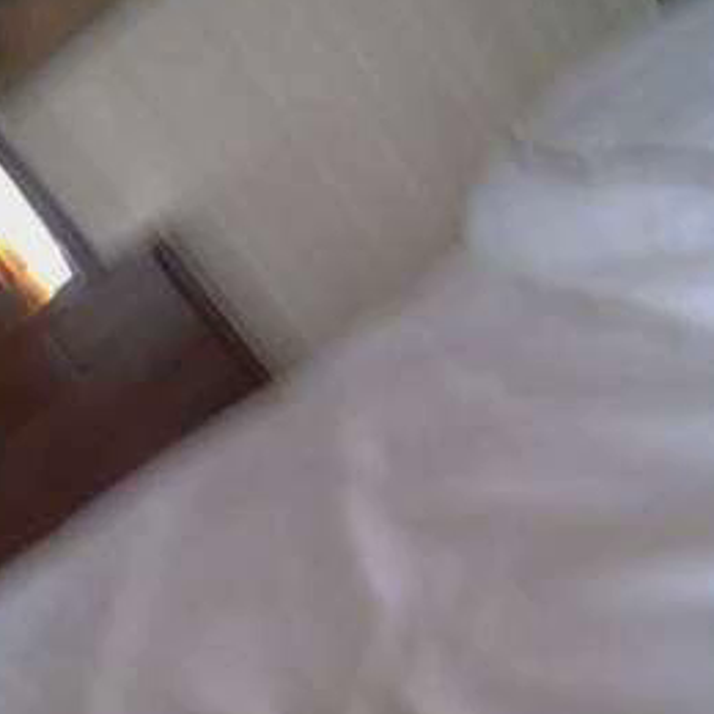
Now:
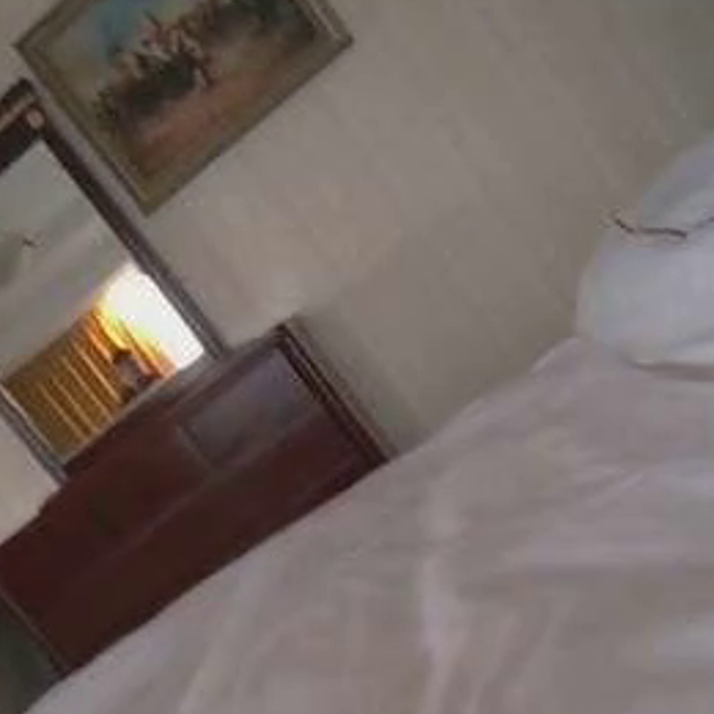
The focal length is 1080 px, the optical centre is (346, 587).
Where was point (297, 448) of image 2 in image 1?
[172, 356]
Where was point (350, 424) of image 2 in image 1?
[229, 336]
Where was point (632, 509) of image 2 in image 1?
[561, 449]
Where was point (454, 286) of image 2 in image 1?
[325, 187]
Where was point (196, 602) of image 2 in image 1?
[97, 526]
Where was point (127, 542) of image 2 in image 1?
out of view
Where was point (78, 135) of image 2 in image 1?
out of view
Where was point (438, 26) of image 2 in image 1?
out of view
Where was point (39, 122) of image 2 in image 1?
out of view
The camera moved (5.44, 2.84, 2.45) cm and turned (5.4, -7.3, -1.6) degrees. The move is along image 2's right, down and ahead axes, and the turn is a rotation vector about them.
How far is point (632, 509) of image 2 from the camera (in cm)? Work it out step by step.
Match in image 1: (561, 449)
Lens distortion: small
Without the rotation = (561, 449) rotated by (-5.4, 7.3, 1.6) degrees = (709, 557)
Disparity in x = 709 - 632 = 77 px
Pixels from centre = 709 - 346 = 363 px
Depth = (focal length · move right - pixels from centre · move ahead) / disparity = (1080 · 5.44 - 363 · 2.45) / 77 = (5875.2 - 889.35) / 77 = 4985.85 / 77 = 64.8 cm
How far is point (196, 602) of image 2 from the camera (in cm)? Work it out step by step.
Match in image 1: (97, 526)
Lens distortion: small
Without the rotation = (97, 526) rotated by (-5.4, 7.3, 1.6) degrees = (239, 623)
Disparity in x = 239 - 196 = 43 px
Pixels from centre = 239 - 346 = -107 px
Depth = (focal length · move right - pixels from centre · move ahead) / disparity = (1080 · 5.44 - (-107) · 2.45) / 43 = (5875.2 - (-262.15)) / 43 = 6137.35 / 43 = 142.7 cm
